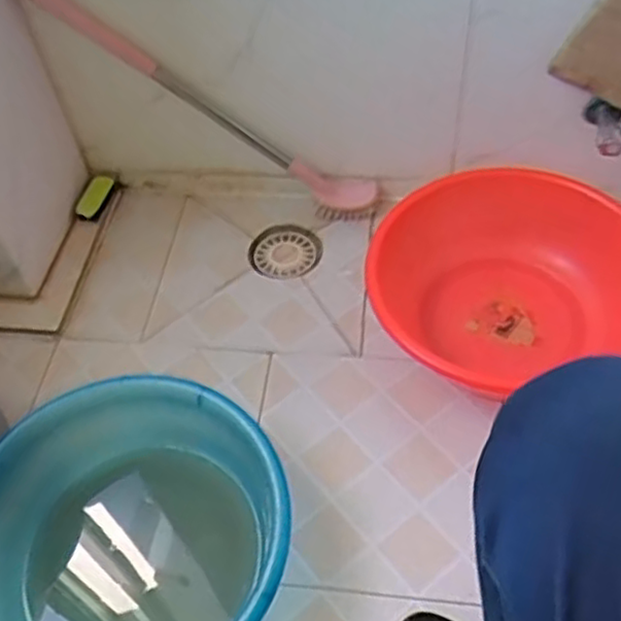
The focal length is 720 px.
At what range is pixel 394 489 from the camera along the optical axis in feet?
2.687

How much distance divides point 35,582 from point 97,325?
0.333 m

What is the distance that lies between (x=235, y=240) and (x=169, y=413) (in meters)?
0.336

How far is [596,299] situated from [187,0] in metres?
0.628

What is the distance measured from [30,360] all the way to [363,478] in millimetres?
462

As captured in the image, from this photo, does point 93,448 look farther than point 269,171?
No

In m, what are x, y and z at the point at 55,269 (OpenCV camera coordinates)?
(-0.360, -0.058, 1.004)

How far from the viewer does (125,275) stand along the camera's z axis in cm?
103.2

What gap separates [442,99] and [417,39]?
0.088 metres

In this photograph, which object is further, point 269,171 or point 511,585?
point 269,171

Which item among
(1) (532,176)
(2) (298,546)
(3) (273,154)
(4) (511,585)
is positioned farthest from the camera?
(3) (273,154)

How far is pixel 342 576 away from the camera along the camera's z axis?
76.6cm

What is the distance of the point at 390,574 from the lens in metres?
0.765

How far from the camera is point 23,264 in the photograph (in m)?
0.940

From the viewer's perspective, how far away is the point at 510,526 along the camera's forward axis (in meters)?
0.392

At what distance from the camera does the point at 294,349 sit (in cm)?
94.6

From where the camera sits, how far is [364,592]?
0.757 meters

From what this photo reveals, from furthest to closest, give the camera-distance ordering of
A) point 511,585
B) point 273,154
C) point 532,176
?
point 273,154
point 532,176
point 511,585

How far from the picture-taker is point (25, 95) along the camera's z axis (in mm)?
923

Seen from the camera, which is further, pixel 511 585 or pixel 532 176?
pixel 532 176

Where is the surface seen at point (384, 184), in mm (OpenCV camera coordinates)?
(107, -182, 1035)

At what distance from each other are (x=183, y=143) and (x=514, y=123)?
1.604ft

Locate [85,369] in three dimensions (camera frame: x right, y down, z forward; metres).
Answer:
(-0.295, 0.077, 0.939)
